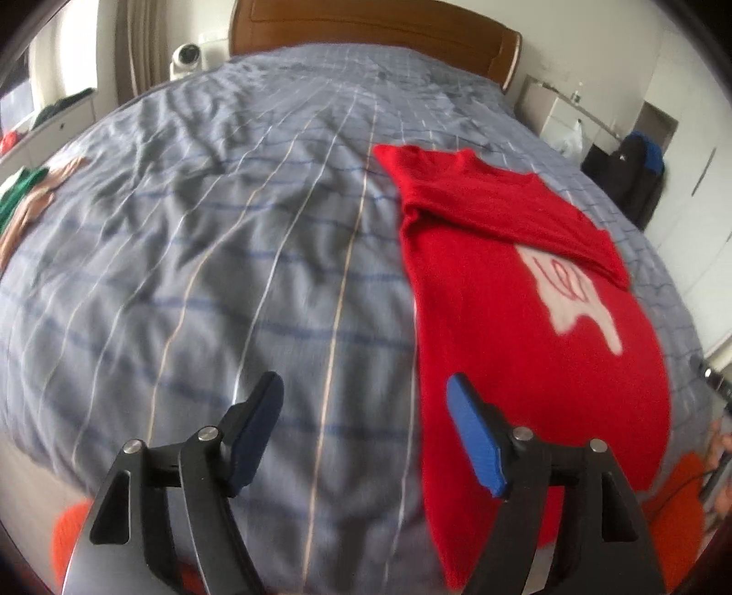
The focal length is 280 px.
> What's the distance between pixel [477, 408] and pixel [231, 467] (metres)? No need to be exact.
0.08 m
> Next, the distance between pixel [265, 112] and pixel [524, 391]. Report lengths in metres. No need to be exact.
0.53 m
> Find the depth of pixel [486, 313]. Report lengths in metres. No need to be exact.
0.18 m
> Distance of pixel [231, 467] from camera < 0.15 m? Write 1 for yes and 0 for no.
1
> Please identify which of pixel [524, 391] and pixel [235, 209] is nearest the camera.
pixel [524, 391]
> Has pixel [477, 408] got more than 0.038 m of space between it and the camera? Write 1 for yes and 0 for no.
1
